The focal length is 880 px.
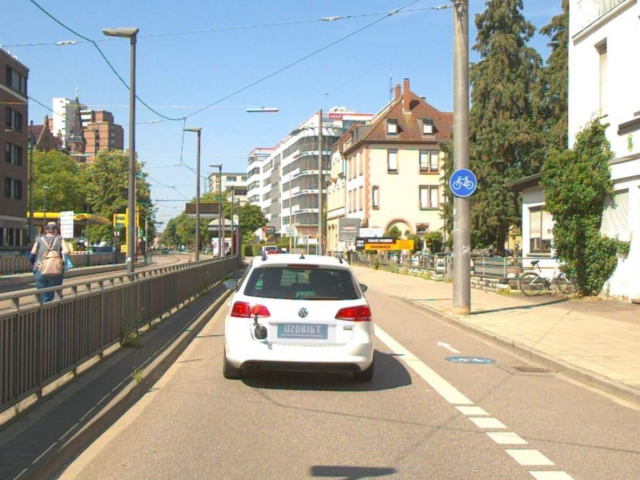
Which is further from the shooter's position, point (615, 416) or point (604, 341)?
point (604, 341)

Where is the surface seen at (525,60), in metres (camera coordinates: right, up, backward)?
(11.01, 9.16, -46.96)

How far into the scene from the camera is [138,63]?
47.6 ft

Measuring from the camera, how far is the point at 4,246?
246ft

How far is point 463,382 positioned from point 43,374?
5.21m

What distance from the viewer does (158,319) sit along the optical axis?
15.8 m

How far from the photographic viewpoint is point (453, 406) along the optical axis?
9.12 metres

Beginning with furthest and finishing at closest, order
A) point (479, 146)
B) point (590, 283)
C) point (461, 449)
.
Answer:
point (479, 146), point (590, 283), point (461, 449)

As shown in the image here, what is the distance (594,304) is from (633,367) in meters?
10.7

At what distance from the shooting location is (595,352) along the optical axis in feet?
42.9

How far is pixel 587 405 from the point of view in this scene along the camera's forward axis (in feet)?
29.9

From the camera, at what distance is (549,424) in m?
7.83

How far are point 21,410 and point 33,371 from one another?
0.55m

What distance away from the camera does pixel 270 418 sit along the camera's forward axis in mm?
7999

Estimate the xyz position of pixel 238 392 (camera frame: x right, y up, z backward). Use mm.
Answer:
(-910, -1613, -9743)

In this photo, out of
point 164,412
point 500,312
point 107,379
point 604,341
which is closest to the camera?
point 164,412

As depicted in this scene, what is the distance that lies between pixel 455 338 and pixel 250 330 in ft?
26.4

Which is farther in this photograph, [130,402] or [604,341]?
[604,341]

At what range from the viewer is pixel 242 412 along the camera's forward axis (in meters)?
8.62

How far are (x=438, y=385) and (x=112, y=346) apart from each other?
4.21 metres

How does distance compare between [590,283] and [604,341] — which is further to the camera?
[590,283]

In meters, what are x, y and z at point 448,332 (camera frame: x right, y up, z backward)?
(2.58, -1.77, -17.61)

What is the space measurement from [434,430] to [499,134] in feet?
126
